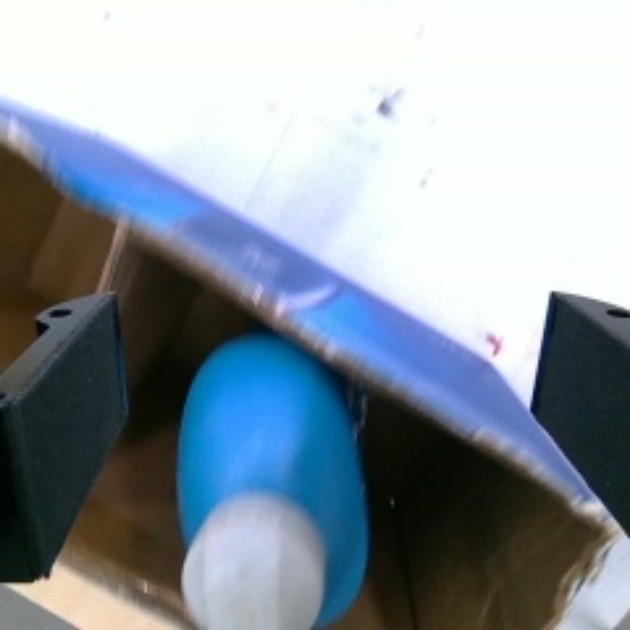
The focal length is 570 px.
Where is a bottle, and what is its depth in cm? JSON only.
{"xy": [271, 494], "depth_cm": 13.6}
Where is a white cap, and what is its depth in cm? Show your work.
Pixel: (255, 563)
Opposite edges: (185, 561), (324, 561)
Size in the image = 324 - 185 = 139 px
True size ≈ 3.2 cm
Distance = focal length · true size / size in the image = 570 · 3.2 / 139 = 13.1 cm
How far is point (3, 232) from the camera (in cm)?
28.2
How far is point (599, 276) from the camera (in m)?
0.291
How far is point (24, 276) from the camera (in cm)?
32.3
